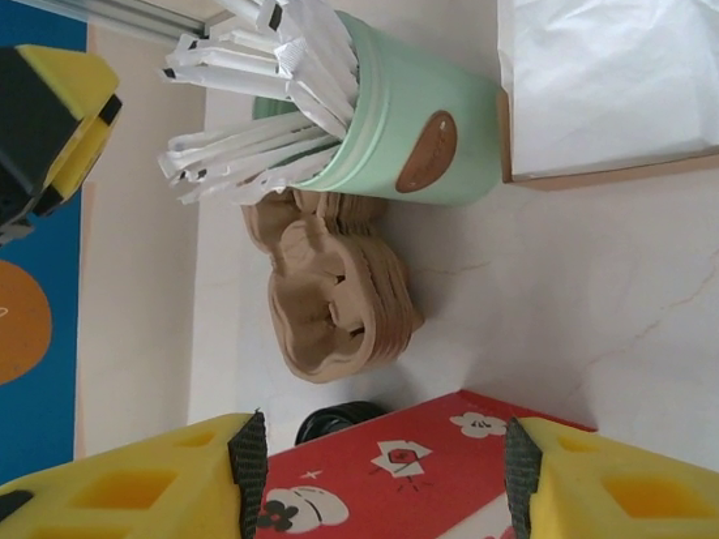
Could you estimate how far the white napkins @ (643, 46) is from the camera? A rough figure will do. 26 cm
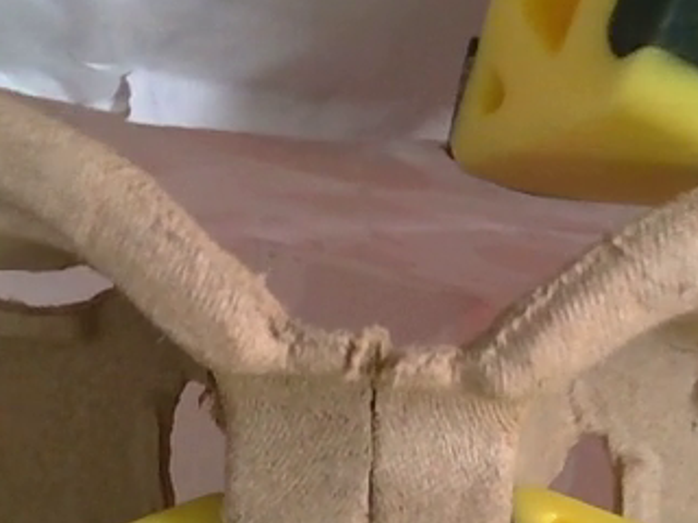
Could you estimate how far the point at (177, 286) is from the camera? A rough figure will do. 7 cm
